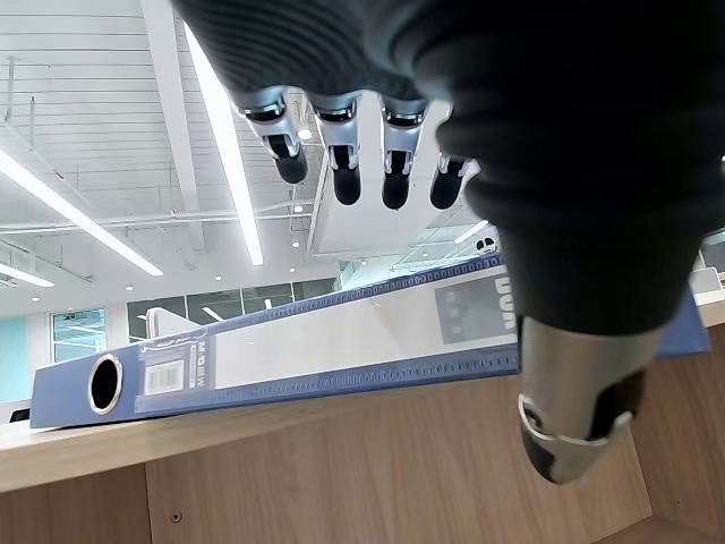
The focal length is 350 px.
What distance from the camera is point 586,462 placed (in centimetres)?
8.8

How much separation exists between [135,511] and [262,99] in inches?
18.11

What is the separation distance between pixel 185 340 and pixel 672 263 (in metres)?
0.155

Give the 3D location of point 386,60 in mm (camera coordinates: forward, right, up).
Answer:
(68, 3, 44)

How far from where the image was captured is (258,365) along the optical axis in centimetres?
12.7

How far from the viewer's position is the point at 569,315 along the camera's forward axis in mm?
69

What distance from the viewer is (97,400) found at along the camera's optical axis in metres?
0.168

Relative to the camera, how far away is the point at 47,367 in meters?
0.190

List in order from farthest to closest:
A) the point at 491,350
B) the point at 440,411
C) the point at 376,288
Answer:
the point at 440,411
the point at 376,288
the point at 491,350

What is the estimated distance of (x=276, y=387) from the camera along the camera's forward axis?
0.400 feet

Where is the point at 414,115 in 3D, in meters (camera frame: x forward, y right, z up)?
(0.137, 0.016, 0.068)

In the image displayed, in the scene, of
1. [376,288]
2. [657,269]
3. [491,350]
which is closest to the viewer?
[657,269]

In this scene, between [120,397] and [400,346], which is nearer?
[400,346]

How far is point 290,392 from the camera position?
0.119 meters

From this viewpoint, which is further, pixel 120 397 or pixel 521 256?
pixel 120 397

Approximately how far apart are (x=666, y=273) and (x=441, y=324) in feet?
0.168

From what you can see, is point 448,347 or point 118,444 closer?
point 448,347

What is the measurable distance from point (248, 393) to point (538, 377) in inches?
3.71

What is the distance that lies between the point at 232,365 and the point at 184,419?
4.1cm

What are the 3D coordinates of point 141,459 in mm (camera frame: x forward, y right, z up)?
(146, -94, -68)

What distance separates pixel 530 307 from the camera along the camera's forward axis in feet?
0.245

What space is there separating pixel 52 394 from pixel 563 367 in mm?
234

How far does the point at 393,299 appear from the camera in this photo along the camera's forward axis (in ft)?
0.359
